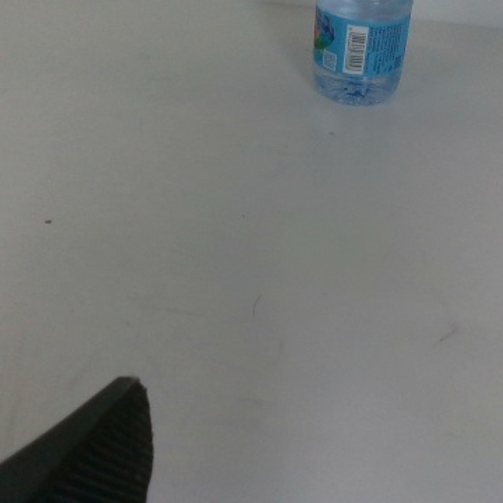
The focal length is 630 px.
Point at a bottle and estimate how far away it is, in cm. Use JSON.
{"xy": [362, 27], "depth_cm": 43.4}
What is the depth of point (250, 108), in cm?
45.5
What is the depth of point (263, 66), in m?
0.505
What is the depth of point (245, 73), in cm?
49.4
